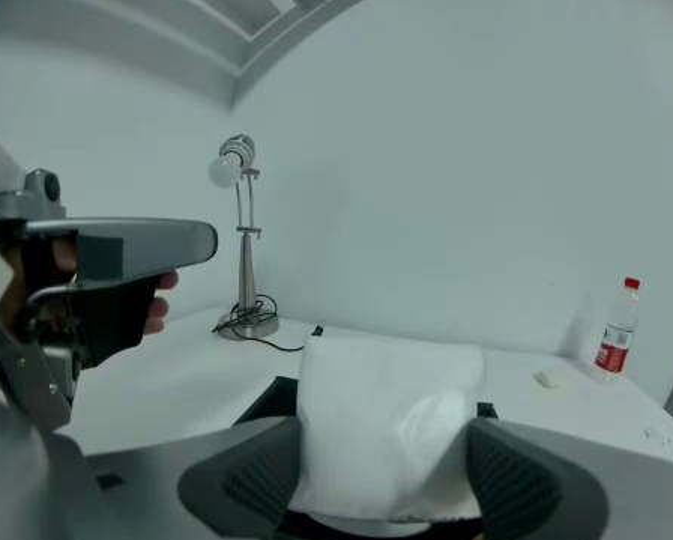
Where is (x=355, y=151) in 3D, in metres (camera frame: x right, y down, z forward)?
(0.041, -0.307, 0.565)

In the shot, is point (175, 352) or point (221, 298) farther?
point (221, 298)

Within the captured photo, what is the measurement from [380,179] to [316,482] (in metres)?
0.576

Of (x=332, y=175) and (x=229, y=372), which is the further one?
(x=332, y=175)

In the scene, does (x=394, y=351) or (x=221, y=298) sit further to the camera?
(x=221, y=298)

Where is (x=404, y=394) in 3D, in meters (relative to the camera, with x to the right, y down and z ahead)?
(0.025, 0.048, 0.076)

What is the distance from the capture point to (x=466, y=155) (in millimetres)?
452

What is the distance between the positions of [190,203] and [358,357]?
80.6cm

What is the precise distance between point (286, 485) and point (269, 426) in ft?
0.084

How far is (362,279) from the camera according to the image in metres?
0.577

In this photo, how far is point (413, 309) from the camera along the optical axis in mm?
526

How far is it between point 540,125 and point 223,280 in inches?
41.13

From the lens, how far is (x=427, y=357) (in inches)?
3.25

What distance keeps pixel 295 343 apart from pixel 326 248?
260mm

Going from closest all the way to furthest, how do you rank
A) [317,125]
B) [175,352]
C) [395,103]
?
[175,352]
[395,103]
[317,125]

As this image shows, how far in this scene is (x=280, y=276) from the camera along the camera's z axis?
0.685 metres

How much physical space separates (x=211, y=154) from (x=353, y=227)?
1.903 feet

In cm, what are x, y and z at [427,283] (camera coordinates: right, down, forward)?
(21.5, 2.9, 50.9)

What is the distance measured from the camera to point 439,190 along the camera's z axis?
484 millimetres

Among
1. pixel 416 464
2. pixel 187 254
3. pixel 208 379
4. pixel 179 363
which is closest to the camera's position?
pixel 416 464

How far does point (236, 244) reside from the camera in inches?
30.39

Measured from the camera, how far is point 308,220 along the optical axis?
632mm

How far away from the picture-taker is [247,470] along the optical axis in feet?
0.161
